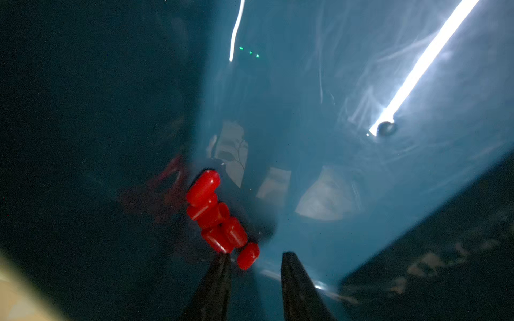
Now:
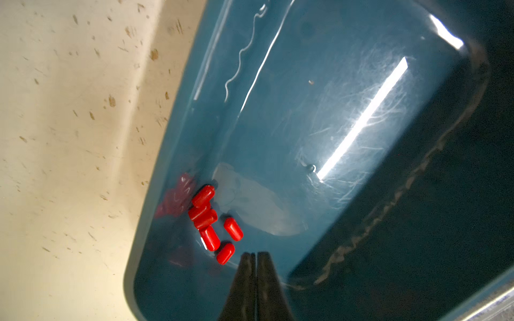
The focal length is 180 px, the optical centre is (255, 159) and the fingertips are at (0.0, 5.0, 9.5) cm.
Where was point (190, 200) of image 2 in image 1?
[185, 194]
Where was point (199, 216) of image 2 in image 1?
[202, 214]
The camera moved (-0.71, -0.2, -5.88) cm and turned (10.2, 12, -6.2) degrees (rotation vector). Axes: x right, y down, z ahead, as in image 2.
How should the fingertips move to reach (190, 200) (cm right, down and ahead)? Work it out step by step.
Match in image 1: (185, 194)
Lens distortion: small
Corrected for the turn = (185, 194) rotated by (-10.2, -12, 6.2) degrees = (126, 224)
Disparity in x = 126 - 190 = -64 px
Pixels from centre = 126 - 255 = -129 px
Depth = (focal length * move right - pixels from centre * move ahead) / disparity = (180 * (-0.71) - (-129) * (-5.88)) / (-64) = (-127.8 - 758.52) / (-64) = -886.32 / (-64) = 13.8 cm
Right of the camera ~ -5.0 cm
Down from the camera ~ 3.0 cm
From the fingertips = (right, down, depth) - fingertips = (-5.0, 3.0, 13.8) - (0.0, 5.0, 9.5) = (-5.0, -2.0, 4.3) cm
Between the fingers? no
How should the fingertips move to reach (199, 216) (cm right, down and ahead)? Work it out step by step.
Match in image 1: (202, 214)
Lens distortion: small
Corrected for the turn = (202, 214) rotated by (-10.2, -12, 6.2) degrees = (143, 250)
Disparity in x = 143 - 199 = -56 px
Pixels from centre = 143 - 255 = -112 px
Depth = (focal length * move right - pixels from centre * move ahead) / disparity = (180 * (-0.71) - (-112) * (-5.88)) / (-56) = (-127.8 - 658.56) / (-56) = -786.36 / (-56) = 14.0 cm
Right of the camera ~ -4.4 cm
Down from the camera ~ 4.2 cm
From the fingertips = (right, down, depth) - fingertips = (-4.4, 4.2, 14.0) - (0.0, 5.0, 9.5) = (-4.4, -0.8, 4.5) cm
Between the fingers? no
